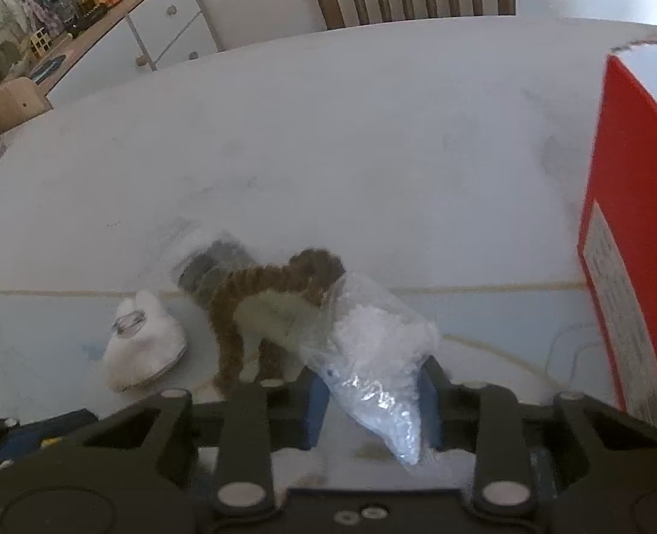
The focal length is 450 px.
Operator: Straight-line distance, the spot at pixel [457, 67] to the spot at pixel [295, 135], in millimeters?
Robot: 137 mm
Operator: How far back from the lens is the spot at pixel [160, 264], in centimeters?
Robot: 27.6 cm
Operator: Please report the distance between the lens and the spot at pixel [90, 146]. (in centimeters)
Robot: 42.1 cm
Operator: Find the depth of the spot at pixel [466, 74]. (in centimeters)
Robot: 30.7 cm
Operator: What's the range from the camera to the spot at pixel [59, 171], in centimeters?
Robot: 41.2 cm
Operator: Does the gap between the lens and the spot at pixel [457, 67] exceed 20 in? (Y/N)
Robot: N
